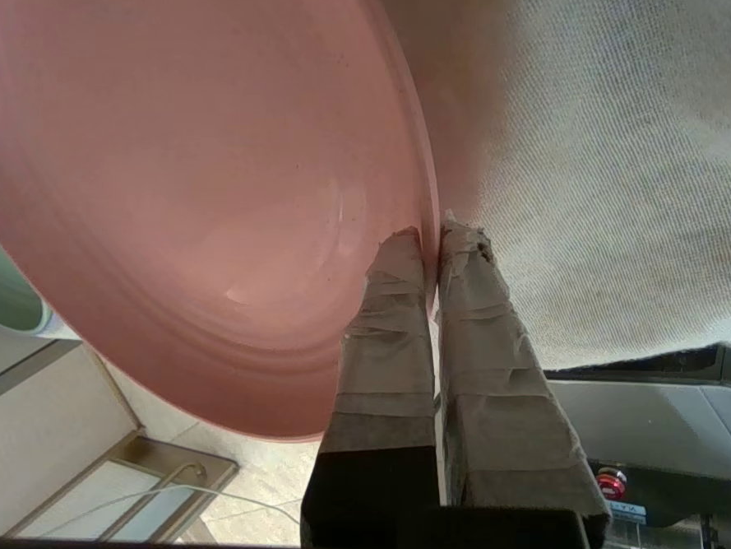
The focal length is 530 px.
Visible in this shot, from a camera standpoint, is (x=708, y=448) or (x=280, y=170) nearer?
(x=280, y=170)

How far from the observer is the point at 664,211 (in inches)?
5.15

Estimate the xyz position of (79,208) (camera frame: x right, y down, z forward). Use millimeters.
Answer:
(-120, -28, 225)

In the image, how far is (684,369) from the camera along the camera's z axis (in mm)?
386

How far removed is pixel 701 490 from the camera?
1.361 feet

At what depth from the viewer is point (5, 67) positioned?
0.640ft

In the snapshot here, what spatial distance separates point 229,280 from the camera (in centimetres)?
22.6

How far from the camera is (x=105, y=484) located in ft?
4.980

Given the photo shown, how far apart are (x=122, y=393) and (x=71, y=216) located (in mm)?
1647

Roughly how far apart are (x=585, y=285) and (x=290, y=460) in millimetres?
1236

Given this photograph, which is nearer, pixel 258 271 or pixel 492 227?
pixel 492 227

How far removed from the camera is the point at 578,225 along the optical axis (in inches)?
5.64

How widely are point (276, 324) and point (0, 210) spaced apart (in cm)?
11.9

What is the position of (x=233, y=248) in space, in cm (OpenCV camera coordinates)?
(-5.4, -1.1, 21.8)

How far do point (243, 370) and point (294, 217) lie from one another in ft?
0.246

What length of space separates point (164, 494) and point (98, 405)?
0.411 metres

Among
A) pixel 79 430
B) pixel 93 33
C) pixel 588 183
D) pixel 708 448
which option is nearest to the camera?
pixel 588 183

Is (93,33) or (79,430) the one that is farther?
(79,430)

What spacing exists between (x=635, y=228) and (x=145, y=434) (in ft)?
6.051

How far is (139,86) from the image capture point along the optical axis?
0.632 feet

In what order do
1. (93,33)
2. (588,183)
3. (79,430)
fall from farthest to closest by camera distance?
1. (79,430)
2. (93,33)
3. (588,183)

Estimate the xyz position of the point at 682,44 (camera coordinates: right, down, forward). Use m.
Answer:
(0.065, -0.047, 0.104)

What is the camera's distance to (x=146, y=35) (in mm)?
178
